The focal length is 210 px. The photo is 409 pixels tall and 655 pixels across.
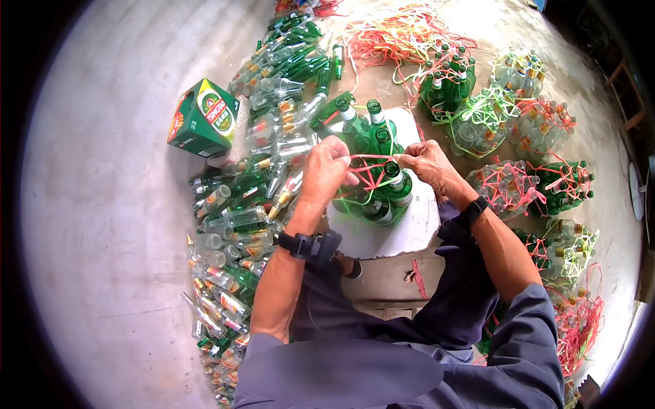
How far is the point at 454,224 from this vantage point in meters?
0.315

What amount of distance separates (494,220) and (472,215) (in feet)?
0.125

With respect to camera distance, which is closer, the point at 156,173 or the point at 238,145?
the point at 156,173

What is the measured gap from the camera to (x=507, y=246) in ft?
0.774

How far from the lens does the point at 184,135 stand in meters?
0.672

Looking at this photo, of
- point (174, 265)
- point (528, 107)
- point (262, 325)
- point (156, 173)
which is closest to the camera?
point (262, 325)

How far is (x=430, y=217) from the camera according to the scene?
559mm

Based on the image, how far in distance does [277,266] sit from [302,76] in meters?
1.042

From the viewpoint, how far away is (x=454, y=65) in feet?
1.859

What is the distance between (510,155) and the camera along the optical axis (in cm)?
66.9

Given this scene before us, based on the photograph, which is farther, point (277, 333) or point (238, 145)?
point (238, 145)

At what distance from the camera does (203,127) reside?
2.334 ft

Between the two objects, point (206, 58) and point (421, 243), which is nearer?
point (421, 243)

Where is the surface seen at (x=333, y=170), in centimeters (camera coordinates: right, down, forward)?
(-1.3, -5.0, 30.6)

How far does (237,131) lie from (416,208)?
0.918 metres

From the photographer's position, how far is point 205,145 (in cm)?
80.5

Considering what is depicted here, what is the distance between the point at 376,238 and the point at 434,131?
1.727ft

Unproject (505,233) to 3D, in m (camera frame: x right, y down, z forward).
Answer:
(0.249, 0.043, 0.246)

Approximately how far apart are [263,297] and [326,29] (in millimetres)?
1566

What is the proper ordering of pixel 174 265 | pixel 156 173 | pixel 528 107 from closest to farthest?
1. pixel 528 107
2. pixel 156 173
3. pixel 174 265

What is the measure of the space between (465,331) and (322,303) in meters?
0.324

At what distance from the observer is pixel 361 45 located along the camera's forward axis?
37.21 inches

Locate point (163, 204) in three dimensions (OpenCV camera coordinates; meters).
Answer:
(-0.837, 0.001, 0.721)
